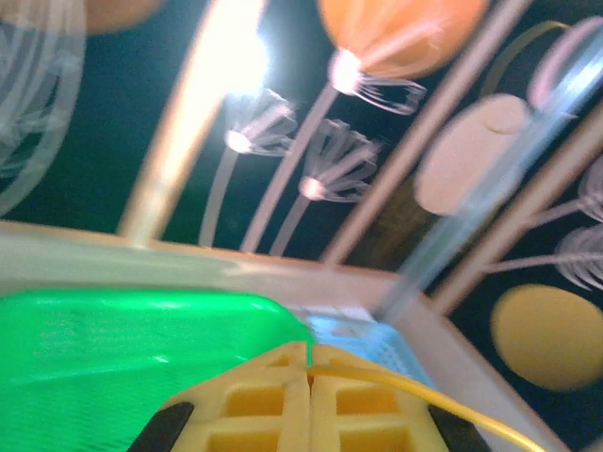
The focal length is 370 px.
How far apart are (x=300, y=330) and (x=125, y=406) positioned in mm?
229

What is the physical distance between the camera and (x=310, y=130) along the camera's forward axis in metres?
0.492

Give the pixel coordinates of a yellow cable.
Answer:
(443,400)

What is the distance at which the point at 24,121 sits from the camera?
34.0cm

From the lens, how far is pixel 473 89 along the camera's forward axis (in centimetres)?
58.4

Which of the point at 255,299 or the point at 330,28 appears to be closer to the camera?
the point at 330,28

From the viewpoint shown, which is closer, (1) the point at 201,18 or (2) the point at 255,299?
(1) the point at 201,18

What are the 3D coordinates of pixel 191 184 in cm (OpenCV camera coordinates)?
(-13.4, -5.5, 46.1)

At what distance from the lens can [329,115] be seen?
0.491m

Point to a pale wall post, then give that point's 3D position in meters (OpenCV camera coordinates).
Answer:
(225, 66), at (-0.078, -0.171, 0.392)

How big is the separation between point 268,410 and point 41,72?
1.233 ft

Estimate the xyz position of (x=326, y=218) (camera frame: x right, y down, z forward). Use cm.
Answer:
(4.4, -1.5, 61.7)

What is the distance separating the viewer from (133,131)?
1.279 ft

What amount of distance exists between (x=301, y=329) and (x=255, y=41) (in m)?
0.364

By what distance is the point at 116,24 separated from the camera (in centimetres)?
32.7

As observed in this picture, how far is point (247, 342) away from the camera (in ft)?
1.758

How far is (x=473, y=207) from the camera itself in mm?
767

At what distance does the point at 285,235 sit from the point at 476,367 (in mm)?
478

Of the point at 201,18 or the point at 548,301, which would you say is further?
the point at 548,301
